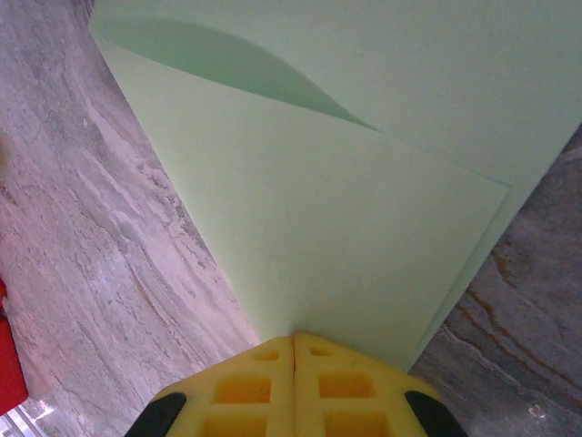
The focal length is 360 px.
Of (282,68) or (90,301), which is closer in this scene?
(282,68)

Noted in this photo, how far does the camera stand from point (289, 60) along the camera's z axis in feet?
0.233

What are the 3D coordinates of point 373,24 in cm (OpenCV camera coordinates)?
(1.4, -3.4, 6.2)

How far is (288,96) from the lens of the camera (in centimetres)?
7.3

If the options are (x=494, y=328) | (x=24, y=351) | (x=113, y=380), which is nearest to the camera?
(x=494, y=328)

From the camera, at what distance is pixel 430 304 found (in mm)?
71

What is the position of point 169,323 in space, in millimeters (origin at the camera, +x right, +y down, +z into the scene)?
(-42, 36, 121)

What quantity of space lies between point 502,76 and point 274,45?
0.042 meters

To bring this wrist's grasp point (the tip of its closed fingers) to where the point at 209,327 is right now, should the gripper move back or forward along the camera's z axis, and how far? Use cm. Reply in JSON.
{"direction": "forward", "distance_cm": 1.7}

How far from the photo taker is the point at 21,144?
0.454ft

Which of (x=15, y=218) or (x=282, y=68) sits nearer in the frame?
(x=282, y=68)

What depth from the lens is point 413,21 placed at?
58mm

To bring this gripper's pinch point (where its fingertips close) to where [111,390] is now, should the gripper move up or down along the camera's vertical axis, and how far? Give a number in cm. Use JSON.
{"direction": "down", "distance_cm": 4.2}

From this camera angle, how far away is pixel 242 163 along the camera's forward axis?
0.084m

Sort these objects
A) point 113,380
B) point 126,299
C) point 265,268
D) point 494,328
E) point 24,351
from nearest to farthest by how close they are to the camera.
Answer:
1. point 494,328
2. point 265,268
3. point 126,299
4. point 113,380
5. point 24,351

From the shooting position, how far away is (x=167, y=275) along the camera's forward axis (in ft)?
0.375

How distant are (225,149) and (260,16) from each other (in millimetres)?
30

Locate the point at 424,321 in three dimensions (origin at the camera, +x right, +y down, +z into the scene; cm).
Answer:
(2.7, 2.1, 7.3)

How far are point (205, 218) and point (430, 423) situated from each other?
0.229 feet

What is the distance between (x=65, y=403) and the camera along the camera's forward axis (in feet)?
0.638

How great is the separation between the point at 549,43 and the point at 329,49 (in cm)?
3.5

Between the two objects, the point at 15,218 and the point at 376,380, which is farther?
the point at 15,218

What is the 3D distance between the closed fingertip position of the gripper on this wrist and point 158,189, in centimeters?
6.1

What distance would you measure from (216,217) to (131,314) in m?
0.066

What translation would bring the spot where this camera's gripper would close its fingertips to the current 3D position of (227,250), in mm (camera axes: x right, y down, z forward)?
(-18, -27, 3)

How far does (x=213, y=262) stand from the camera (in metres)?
0.102

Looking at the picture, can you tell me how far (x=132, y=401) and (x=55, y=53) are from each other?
0.454 feet
